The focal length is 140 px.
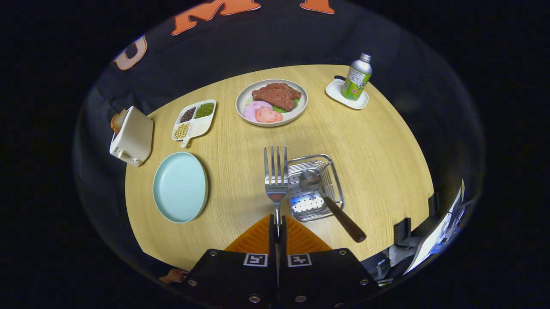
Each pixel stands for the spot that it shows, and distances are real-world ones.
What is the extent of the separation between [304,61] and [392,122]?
48.6 cm

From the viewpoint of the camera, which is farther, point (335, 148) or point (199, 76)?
point (199, 76)

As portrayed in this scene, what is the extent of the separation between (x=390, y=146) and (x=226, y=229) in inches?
19.10

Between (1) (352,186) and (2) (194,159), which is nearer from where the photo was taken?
(1) (352,186)

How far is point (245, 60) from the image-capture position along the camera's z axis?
44.7cm

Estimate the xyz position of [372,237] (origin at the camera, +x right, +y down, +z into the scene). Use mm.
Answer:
(217, 205, 219)

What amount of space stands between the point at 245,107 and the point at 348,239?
0.455 metres

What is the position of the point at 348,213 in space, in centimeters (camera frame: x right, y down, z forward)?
(15.0, 13.2, 25.3)

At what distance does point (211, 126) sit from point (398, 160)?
55.0 cm

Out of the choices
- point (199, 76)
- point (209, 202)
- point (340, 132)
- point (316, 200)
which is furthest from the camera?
point (199, 76)

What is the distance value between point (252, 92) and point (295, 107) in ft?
0.467

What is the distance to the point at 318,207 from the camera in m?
0.255

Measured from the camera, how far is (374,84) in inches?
22.27

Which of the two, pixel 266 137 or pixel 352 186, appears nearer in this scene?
pixel 352 186

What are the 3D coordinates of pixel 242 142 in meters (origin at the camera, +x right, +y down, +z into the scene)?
(-0.088, -0.050, 0.342)

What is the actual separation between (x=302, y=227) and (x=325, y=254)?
0.050 m

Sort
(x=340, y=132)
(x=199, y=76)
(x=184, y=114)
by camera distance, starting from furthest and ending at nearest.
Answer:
1. (x=199, y=76)
2. (x=184, y=114)
3. (x=340, y=132)

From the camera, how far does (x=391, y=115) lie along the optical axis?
1.097ft

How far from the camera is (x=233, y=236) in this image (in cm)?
25.5

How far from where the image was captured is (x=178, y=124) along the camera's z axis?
37.9cm

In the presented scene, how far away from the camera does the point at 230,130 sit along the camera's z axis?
361 mm

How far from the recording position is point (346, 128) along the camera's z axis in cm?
33.0

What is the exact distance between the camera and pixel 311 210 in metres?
0.254
